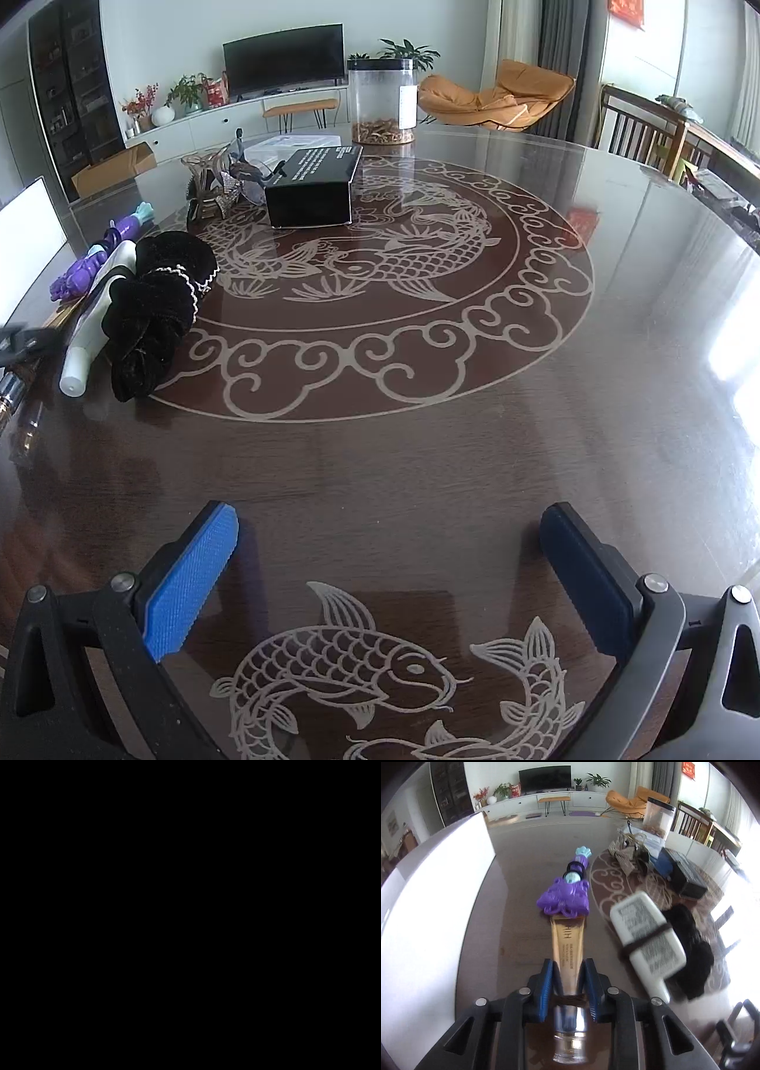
Q1. Report the depth value at the purple toy wand at pixel (565, 894). A rough figure will do.
A1. 149 mm

Q2. Report the depth value at point (581, 933). A rough figure will do.
A2. 134 mm

Q3. Report the depth value at the black velvet scrunchie at pixel (689, 952). A rough figure will do.
A3. 98 mm

